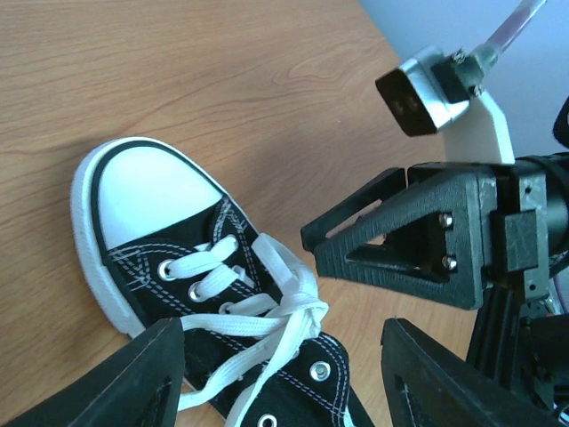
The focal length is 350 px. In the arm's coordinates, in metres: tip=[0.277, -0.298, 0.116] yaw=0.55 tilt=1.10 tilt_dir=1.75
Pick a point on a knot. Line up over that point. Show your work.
Knot: at (305, 307)
Where the gripper would land: (180, 371)
Offset right in the picture ≈ 0.032 m
Offset up in the picture ≈ 0.022 m
Picture right, in the arm's axes = (cos(yaw), sin(yaw)) = (cos(0.55), sin(0.55)) = (0.853, 0.523)
Picture up, in the arm's axes = (-sin(yaw), cos(yaw)) = (-0.523, 0.853)
Move = offset right × picture right + offset up × picture up = 0.032 × (0.853, 0.523) + 0.022 × (-0.523, 0.853) = (0.016, 0.036) m
New position = tip + move = (0.277, -0.298) + (0.016, 0.036) = (0.293, -0.262) m
Distance to move = √(0.016² + 0.036²) = 0.039 m
Lined up already (within 0.02 m)? 0.039 ≥ 0.02, so no
